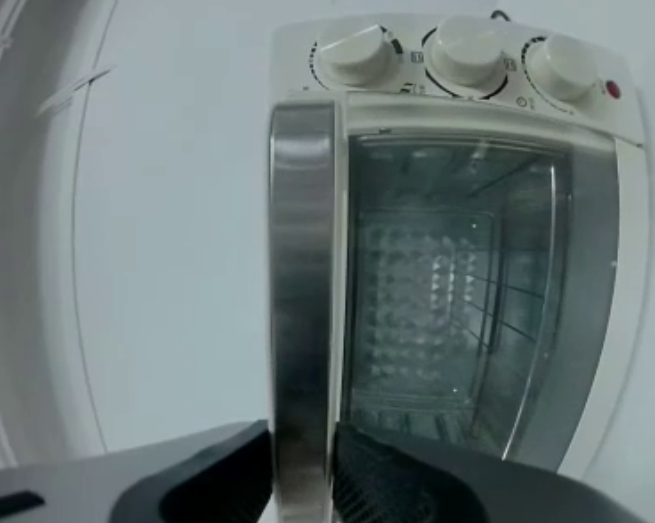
(1) i need the depth for pixel 403,93
Roughly is fine.
Solution: 14 centimeters.
(2) Could you estimate how far pixel 107,127 is from the camera? Roughly is fine.
Solution: 82 centimeters.
(3) How far off is pixel 111,358 from whoever took this picture? Roughly is fine.
Solution: 83 centimeters.
(4) What depth does the camera see pixel 153,420 at? Roughly is fine.
Solution: 80 centimeters.
(5) Which is closer to the camera if you compare pixel 203,294 and pixel 509,150?
Solution: Pixel 509,150.
(6) Can you tell how far pixel 100,356 is from the camera? Roughly is fine.
Solution: 84 centimeters.
(7) In the actual world, pixel 403,93 is how far from pixel 111,358? Roughly is fine.
Solution: 123 centimeters.
(8) Quick check: how far is pixel 509,150 from pixel 107,127? Roughly is fine.
Solution: 125 centimeters.
